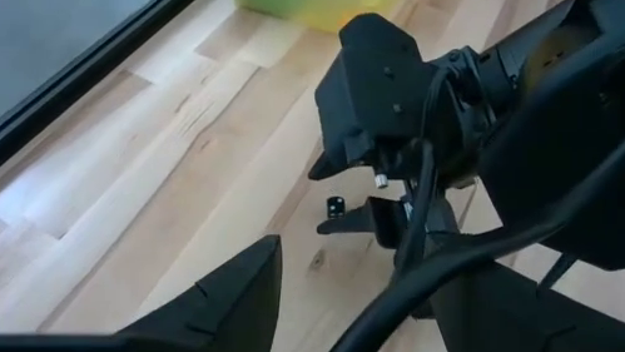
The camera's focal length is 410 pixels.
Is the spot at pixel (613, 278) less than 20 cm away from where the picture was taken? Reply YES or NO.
NO.
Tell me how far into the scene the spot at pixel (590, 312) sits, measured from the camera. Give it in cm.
6.4 cm from the camera.
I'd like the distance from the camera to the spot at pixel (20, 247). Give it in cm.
30.2 cm, roughly.
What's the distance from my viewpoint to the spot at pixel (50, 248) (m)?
Roughly 0.301 m from the viewpoint.
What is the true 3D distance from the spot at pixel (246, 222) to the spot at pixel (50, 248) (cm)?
approx 14.5 cm
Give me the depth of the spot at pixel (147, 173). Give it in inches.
I'd estimate 13.3 in.
